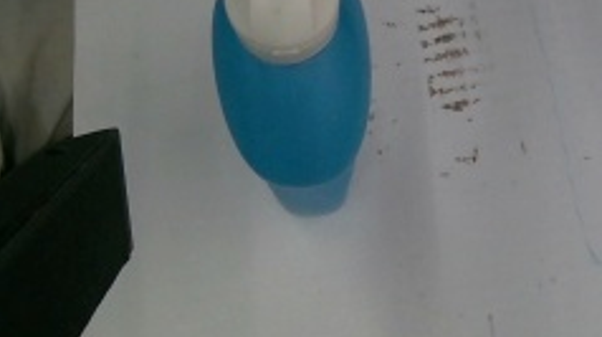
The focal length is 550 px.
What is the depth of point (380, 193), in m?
0.330
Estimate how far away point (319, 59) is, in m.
0.167
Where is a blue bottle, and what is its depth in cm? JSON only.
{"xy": [289, 16], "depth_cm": 15.0}
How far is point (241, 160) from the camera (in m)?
0.336
